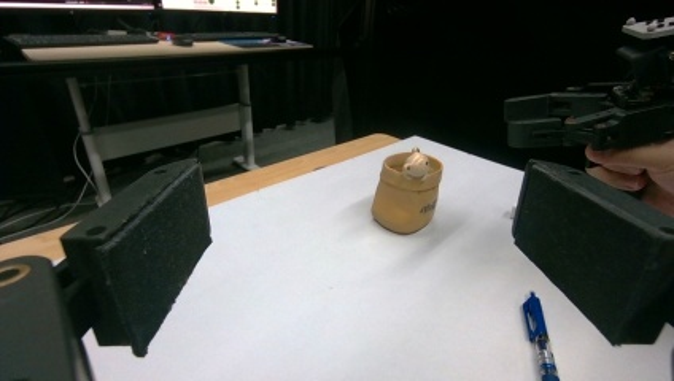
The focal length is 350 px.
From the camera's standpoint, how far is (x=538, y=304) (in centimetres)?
31.5

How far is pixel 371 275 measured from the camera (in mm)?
358

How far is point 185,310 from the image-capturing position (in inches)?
11.97

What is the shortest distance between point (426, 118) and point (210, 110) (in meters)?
1.134

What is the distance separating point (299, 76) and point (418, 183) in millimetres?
2380

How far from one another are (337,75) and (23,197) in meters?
1.467

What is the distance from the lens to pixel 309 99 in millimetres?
2728

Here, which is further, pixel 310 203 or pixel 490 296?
pixel 310 203

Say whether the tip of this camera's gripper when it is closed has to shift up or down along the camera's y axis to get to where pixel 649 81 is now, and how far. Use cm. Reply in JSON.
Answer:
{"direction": "up", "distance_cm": 9.0}

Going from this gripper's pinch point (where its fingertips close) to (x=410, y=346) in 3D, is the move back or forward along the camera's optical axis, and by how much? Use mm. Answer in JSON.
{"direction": "forward", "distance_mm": 172}

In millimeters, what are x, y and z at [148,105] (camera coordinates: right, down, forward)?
(-1041, -473, 1899)

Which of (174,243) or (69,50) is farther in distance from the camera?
(69,50)

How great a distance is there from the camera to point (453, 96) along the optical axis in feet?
3.721

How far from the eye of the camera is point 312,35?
2.489m

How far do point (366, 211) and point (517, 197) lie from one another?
242mm

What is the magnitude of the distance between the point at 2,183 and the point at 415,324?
1.828 meters

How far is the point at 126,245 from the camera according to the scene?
0.070 metres

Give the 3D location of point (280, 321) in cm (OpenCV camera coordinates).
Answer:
(-4.9, 11.4, 30.0)

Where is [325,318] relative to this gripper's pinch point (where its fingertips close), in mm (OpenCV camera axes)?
(-20, 111, 194)

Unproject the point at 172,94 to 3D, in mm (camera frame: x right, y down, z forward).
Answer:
(-939, -552, 1963)

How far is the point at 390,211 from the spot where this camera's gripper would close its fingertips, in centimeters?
31.0

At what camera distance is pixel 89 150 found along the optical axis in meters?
1.431

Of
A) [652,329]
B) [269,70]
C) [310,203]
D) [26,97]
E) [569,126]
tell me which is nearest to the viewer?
[652,329]

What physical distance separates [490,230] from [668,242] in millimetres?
407

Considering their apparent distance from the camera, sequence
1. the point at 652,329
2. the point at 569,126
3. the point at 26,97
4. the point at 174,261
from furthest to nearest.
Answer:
the point at 26,97 > the point at 569,126 > the point at 174,261 > the point at 652,329

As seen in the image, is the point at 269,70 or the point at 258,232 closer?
the point at 258,232

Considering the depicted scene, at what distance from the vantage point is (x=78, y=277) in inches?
2.62
